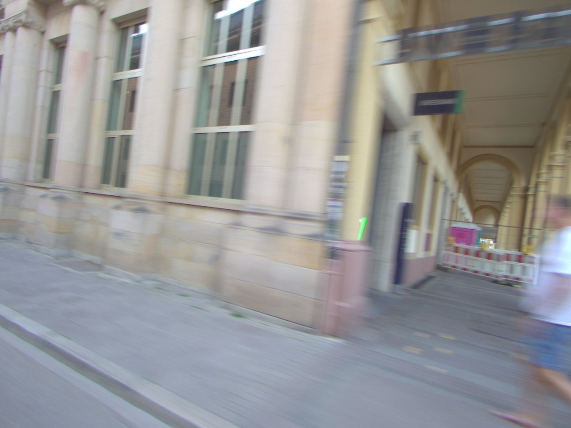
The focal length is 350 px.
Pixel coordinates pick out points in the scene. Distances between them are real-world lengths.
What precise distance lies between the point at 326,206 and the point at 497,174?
89.9 feet

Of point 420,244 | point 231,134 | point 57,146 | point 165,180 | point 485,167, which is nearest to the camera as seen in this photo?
point 231,134

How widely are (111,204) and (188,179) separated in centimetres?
203

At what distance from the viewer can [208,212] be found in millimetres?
6064

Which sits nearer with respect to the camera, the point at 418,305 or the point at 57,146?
the point at 418,305

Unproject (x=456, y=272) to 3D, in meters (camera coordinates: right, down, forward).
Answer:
(6.95, 2.31, 14.61)

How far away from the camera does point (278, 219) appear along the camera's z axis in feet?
16.4

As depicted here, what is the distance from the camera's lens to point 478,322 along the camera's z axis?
6.19 m

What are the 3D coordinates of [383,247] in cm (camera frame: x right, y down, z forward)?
(209, 70, 767)

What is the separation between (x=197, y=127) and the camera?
6906 mm

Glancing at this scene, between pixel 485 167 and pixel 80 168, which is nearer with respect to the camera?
pixel 80 168

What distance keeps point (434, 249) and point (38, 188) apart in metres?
13.7

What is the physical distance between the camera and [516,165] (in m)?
19.3

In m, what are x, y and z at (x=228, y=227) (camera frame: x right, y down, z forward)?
(-0.95, 0.21, 5.83)

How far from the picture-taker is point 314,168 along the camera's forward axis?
465 cm

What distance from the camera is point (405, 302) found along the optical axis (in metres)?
7.14

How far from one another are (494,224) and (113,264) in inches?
1812

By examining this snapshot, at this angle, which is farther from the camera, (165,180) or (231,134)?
(165,180)

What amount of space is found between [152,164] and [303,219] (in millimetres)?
3407

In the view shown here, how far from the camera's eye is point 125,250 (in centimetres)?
635

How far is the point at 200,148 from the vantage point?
7301mm

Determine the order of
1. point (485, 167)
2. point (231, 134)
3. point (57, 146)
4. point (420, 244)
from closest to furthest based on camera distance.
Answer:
1. point (231, 134)
2. point (57, 146)
3. point (420, 244)
4. point (485, 167)

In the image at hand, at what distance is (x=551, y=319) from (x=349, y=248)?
7.04ft
